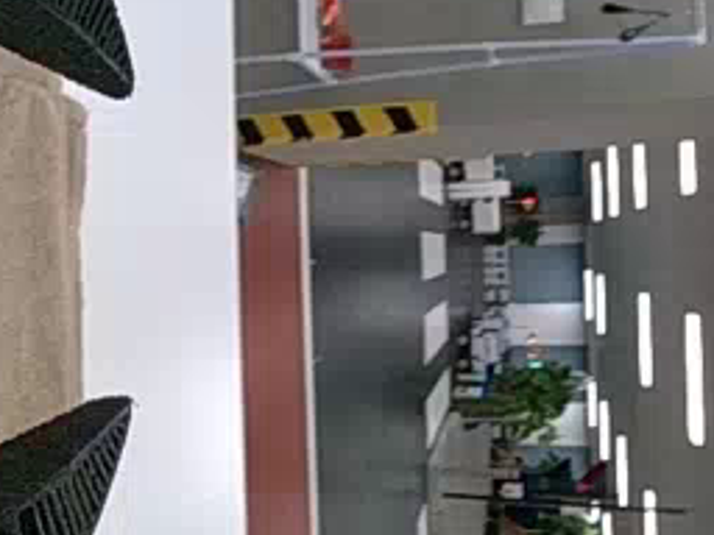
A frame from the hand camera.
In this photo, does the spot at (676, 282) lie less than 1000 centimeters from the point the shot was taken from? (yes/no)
yes

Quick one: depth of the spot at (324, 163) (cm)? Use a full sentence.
Measured from the camera, the spot at (324, 163) is 281.4 centimeters away.

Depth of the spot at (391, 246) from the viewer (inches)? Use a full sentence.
The camera is separated from the spot at (391, 246) by 206.7 inches.

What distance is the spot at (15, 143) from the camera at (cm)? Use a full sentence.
The z-distance from the camera to the spot at (15, 143) is 32.0 centimeters.

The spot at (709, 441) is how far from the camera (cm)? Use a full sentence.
Seen from the camera, the spot at (709, 441) lies at a depth of 539.1 centimeters.

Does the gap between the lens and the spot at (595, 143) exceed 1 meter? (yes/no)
yes

